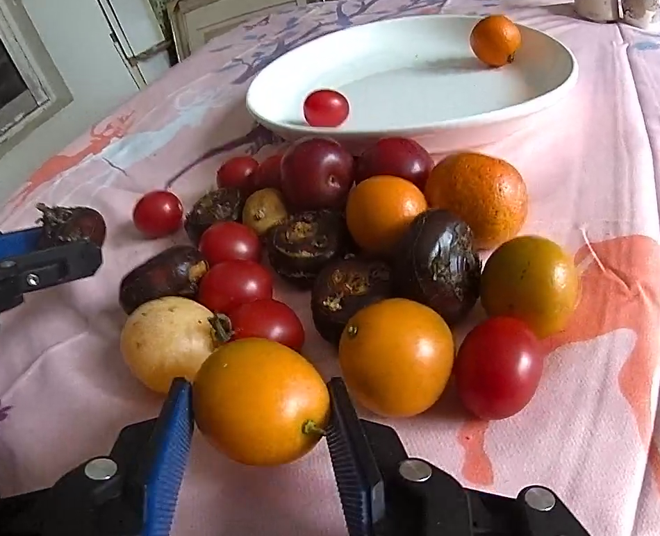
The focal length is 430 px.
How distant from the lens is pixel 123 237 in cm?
27.3

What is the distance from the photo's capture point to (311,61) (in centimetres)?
37.1

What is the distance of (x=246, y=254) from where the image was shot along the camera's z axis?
0.655 ft

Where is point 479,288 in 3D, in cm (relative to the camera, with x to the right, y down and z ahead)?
(5.4, 0.7, 14.8)

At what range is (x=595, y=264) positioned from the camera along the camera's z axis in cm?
16.0

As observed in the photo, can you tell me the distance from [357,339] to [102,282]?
0.609 feet

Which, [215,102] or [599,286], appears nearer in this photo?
[599,286]

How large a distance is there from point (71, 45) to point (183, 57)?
45.5cm

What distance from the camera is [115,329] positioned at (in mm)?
194

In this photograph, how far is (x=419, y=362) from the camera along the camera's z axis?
0.384 feet

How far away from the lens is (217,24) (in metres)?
1.36

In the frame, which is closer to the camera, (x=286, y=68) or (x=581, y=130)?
(x=581, y=130)

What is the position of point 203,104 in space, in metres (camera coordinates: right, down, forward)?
(-0.135, -0.183, 0.436)

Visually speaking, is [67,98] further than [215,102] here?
Yes

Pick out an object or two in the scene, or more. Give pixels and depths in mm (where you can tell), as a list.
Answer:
- glossy orange fruit (261, 400): 103 mm
- white plate (417, 121)

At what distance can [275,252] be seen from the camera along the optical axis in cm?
19.0

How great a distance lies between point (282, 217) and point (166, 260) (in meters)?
0.06

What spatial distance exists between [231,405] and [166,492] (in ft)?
0.11
